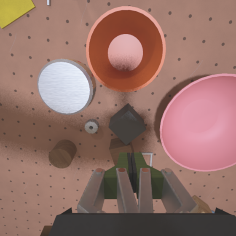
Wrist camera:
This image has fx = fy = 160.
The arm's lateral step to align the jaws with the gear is 0.060 metres to the left.
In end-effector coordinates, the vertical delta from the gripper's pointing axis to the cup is 0.094 metres up.
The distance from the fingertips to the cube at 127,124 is 0.119 metres.
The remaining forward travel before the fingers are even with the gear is 0.153 metres.
